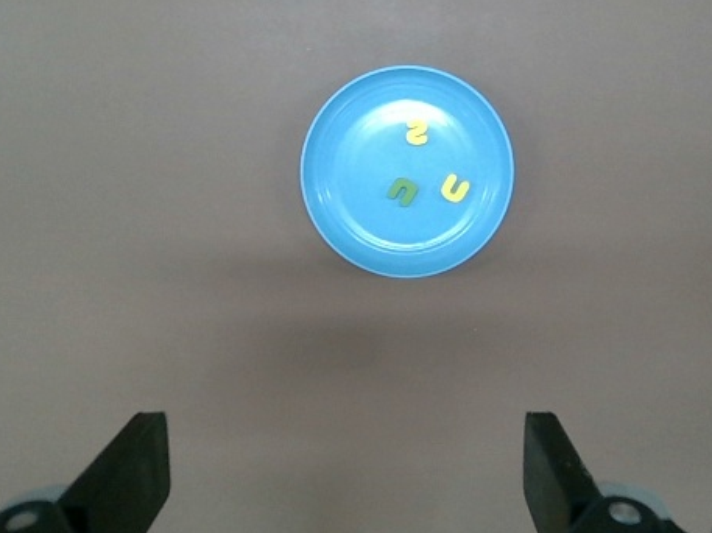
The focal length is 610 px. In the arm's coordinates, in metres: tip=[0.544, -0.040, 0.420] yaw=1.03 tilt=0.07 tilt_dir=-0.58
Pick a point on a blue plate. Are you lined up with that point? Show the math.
Blue plate: at (407, 155)
Going straight down, the gripper lands at: (377, 194)
Offset right in the image ≈ 0.030 m
Offset up in the image ≈ 0.038 m
Image right, in the arm's axes = (cos(yaw), sin(yaw)) = (cos(1.03), sin(1.03)) = (0.515, 0.857)
Image up, in the arm's axes = (-sin(yaw), cos(yaw)) = (-0.857, 0.515)
Move = offset right × image right + offset up × image up = 0.030 × (0.515, 0.857) + 0.038 × (-0.857, 0.515) = (-0.017, 0.045) m
Target = tip + move = (0.544, -0.040) + (-0.017, 0.045) = (0.527, 0.005) m
Length of the move = √((-0.017)² + 0.045²) = 0.048 m
Lined up (within 0.02 m)? 0.048 ≥ 0.02, so no
